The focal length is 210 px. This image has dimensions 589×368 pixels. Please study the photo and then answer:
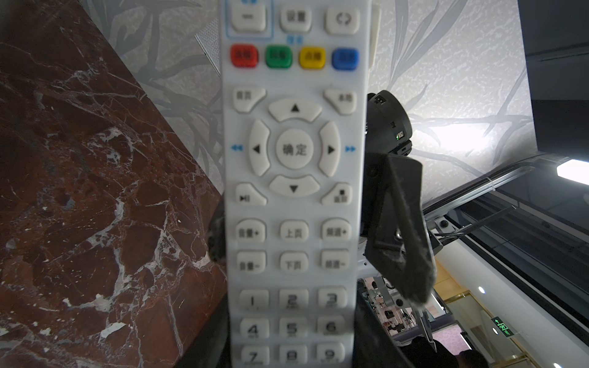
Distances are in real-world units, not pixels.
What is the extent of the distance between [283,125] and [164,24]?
0.696m

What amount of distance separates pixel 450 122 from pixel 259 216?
0.778m

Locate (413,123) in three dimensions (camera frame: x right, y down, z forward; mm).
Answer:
(371, -173, 639)

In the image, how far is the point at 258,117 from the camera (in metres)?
0.067

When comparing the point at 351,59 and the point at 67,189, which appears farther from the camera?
the point at 67,189

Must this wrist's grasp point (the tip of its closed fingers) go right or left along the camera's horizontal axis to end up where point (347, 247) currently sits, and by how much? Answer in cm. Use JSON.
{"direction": "right", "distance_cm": 2.0}

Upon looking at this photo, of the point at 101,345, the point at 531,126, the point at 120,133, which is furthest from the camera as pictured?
the point at 531,126

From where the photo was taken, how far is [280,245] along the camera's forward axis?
7.2 cm

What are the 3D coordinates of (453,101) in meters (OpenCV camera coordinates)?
(0.481, -0.228, 0.618)

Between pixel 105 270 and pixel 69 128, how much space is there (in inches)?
8.57

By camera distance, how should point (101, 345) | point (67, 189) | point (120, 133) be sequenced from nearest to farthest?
point (101, 345)
point (67, 189)
point (120, 133)

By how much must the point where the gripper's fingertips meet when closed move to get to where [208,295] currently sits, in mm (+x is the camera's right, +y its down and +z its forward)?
(-169, 157, 316)

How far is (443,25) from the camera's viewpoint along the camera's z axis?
1.814 feet

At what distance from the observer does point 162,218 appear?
0.397m

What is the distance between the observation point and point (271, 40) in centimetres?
6.4

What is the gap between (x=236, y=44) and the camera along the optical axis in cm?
6.4

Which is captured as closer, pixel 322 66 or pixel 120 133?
pixel 322 66

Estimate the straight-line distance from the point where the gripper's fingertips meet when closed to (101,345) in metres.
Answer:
0.292

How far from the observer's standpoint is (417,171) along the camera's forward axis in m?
0.117

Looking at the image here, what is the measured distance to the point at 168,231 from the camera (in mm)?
396

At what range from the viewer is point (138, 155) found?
1.366 feet

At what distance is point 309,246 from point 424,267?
0.041 meters

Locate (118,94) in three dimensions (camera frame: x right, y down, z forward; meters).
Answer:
(-0.376, -0.179, 0.444)

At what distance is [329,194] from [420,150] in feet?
2.377

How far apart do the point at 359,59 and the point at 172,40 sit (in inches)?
27.01

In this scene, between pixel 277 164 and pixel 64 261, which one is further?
pixel 64 261

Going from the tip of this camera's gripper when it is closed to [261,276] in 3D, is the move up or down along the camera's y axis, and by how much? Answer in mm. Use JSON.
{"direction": "up", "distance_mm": 20}
